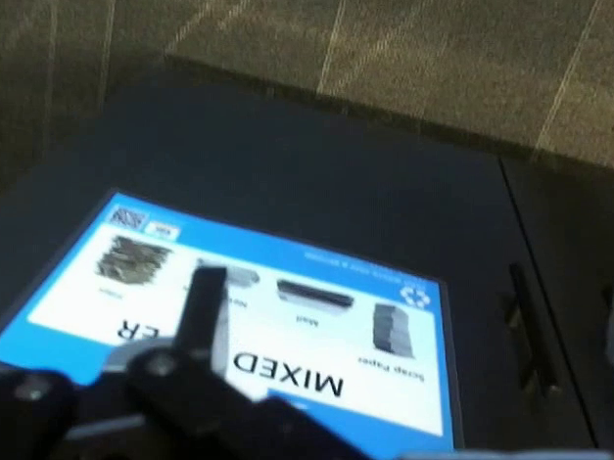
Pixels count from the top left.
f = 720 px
real distance pixel x=71, y=314 to pixel x=323, y=164 = 0.371 m.
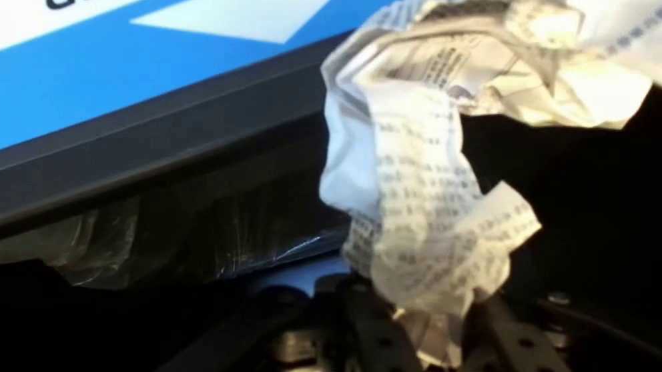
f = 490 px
real distance pixel x=368, y=57 to the paper wad near x=419, y=157 = 0.029 m.
